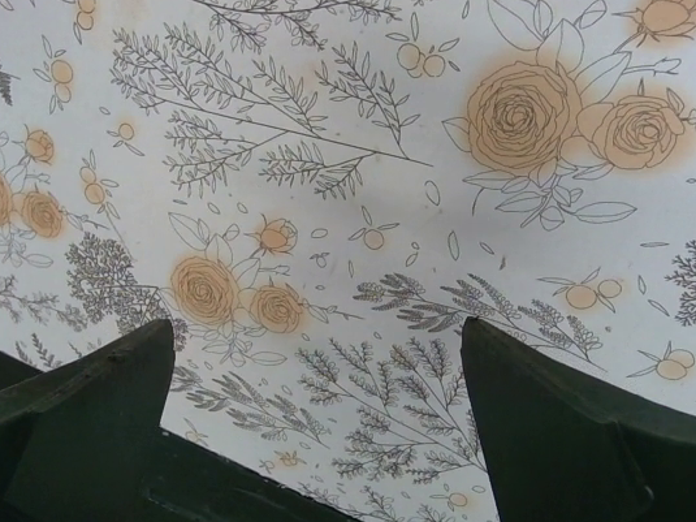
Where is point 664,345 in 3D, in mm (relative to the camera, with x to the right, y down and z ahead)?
(129, 34, 213)

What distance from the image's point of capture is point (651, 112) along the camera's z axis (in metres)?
0.185

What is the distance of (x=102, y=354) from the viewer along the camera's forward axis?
110mm

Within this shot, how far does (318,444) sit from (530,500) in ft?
0.646

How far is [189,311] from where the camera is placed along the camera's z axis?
0.901ft

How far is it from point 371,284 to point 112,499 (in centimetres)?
15.3

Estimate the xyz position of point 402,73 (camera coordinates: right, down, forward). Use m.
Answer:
(0.021, -0.073, 0.202)

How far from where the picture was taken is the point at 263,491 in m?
0.310

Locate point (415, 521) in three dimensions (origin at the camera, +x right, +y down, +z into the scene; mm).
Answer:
(38, 145, 284)

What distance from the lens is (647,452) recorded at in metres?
0.066

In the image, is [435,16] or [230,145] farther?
[230,145]

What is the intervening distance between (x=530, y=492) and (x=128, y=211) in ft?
0.759

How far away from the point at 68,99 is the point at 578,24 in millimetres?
229

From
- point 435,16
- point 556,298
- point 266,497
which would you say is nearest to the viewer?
point 435,16

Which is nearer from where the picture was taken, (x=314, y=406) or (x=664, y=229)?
(x=664, y=229)

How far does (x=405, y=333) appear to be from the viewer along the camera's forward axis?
0.797 ft

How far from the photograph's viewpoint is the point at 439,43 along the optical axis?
7.66 inches

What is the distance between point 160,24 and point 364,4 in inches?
3.63

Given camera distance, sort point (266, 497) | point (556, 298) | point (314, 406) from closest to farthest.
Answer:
1. point (556, 298)
2. point (314, 406)
3. point (266, 497)

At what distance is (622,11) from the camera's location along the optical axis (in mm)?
176

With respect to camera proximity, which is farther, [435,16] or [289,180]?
[289,180]

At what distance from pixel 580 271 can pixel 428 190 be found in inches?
2.73

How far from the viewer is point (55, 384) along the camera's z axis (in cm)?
9.1
